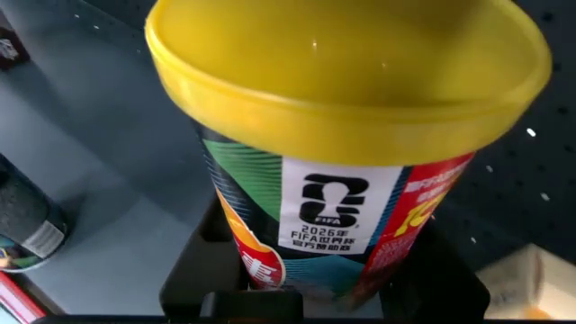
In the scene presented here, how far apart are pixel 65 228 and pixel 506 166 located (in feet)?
1.446

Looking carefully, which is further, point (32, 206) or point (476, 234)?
point (476, 234)

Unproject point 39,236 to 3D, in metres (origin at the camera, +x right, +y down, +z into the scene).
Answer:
(-0.223, 0.068, 0.262)

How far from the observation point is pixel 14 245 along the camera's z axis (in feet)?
0.824

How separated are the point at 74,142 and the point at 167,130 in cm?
11.8

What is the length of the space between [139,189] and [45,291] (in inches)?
4.97

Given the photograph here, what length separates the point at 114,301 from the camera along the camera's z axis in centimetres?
27.4

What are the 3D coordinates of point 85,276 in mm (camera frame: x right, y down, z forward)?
(-196, 112, 283)

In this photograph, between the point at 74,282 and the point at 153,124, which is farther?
the point at 153,124

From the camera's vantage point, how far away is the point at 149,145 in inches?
15.34

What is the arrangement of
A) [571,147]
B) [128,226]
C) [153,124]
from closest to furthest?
[571,147], [128,226], [153,124]

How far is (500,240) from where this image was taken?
327 millimetres

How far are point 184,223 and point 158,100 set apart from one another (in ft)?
0.700

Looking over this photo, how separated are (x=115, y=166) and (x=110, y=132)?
64 mm

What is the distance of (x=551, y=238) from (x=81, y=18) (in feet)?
2.394

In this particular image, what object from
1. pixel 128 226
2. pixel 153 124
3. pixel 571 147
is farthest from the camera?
pixel 153 124

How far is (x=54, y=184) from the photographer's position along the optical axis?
1.114 ft

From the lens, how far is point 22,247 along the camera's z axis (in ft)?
0.843

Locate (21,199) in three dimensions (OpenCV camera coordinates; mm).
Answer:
(-218, 31, 239)

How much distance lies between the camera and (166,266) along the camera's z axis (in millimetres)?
299

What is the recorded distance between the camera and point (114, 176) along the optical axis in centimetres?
35.4

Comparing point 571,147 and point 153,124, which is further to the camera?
point 153,124

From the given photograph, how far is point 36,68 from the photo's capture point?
0.453 meters
